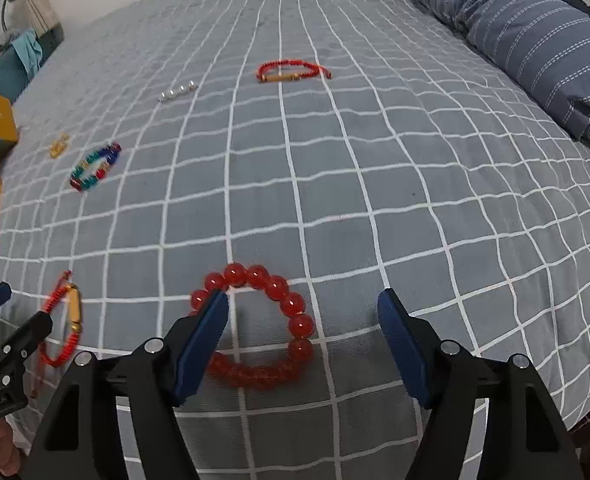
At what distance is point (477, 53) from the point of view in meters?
0.342

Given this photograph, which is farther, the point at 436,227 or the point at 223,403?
the point at 436,227

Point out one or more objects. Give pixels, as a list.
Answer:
- red bead bracelet (273, 325)

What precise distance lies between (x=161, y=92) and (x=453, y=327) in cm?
38.7

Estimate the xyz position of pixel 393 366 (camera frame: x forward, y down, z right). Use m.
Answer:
(0.129, 0.071, 0.054)

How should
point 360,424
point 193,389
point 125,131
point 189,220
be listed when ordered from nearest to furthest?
point 193,389 < point 360,424 < point 189,220 < point 125,131

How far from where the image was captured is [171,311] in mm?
148

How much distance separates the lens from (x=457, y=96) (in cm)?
23.2

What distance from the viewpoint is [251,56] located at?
0.309m

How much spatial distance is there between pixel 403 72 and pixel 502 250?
24.7cm

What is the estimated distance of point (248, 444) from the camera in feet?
0.358

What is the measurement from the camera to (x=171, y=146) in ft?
0.690

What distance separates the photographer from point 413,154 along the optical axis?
19.5 cm

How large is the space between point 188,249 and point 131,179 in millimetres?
95

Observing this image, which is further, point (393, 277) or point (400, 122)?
point (400, 122)

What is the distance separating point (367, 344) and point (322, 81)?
25.5 centimetres

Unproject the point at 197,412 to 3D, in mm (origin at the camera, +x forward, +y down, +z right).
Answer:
(117, 95, -54)

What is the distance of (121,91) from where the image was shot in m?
0.294
